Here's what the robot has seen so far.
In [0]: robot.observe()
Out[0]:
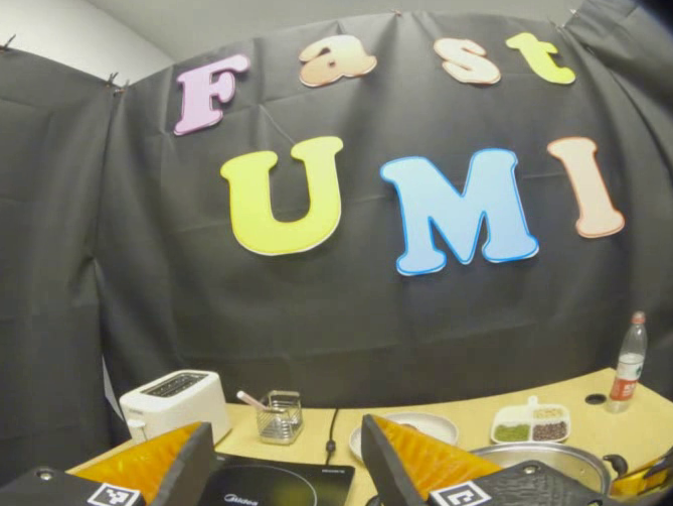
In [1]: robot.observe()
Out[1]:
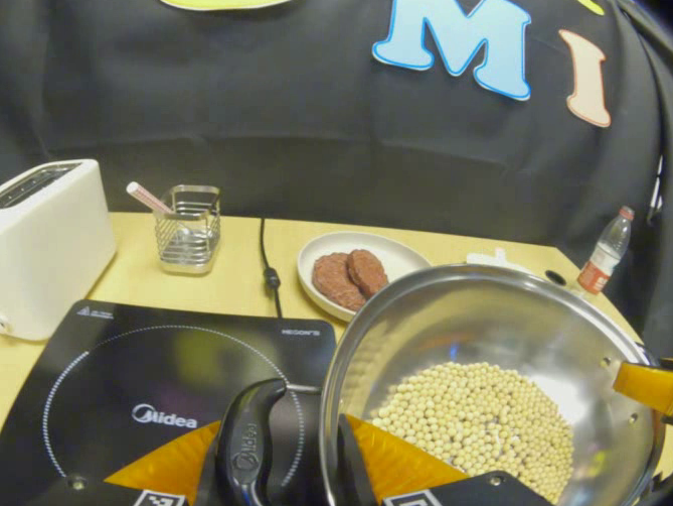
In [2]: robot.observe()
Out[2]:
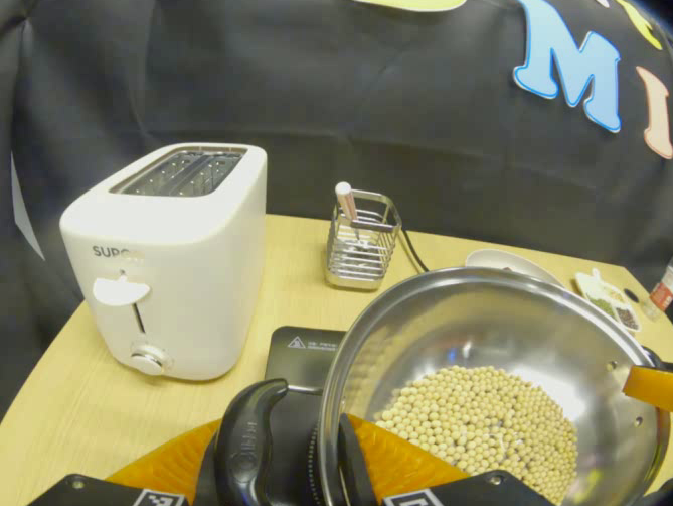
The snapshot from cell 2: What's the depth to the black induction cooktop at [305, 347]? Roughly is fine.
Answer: 10 inches, roughly.
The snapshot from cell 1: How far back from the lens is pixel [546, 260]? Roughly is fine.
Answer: Around 27 inches.
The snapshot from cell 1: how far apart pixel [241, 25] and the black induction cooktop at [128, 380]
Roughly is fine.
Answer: About 24 inches.
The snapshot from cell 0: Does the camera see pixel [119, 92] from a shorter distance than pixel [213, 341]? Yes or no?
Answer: no
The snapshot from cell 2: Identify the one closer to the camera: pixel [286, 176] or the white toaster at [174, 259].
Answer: The white toaster at [174, 259], by the look of it.
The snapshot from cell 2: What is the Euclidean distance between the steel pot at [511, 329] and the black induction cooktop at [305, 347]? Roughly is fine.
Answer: The distance is about 7 inches.
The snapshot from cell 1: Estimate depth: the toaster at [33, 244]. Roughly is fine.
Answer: Approximately 9 inches.
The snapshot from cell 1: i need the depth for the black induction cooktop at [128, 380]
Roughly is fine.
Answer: About 8 inches from the camera.
